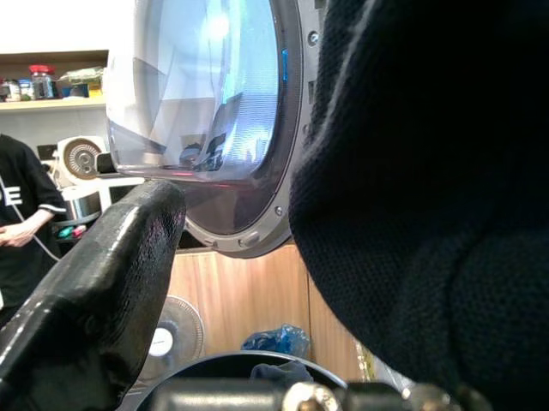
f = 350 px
- How far is pixel (x=371, y=338) from me, looking through this camera, in millimetres? Tell me briefly.
- 72 millimetres from the camera.
- Taking 50 millimetres as the threshold, is pixel (x=47, y=285) beyond it from the camera? Yes or no?
- yes
- Is pixel (x=202, y=233) more remote from the camera than pixel (x=367, y=331)? Yes or no?
- yes
- what is distance of pixel (x=98, y=244) to the camera
(in millimetres) Answer in a sentence.
- It's about 65 millimetres away.
- In terms of distance to the camera, which is greater: pixel (x=147, y=205) or pixel (x=277, y=145)? Tell me briefly.
- Farther: pixel (x=277, y=145)
- What's the straight distance from pixel (x=277, y=145) over to pixel (x=47, y=285), in millimetres? Answer in a sentence.
- The distance is about 289 millimetres.
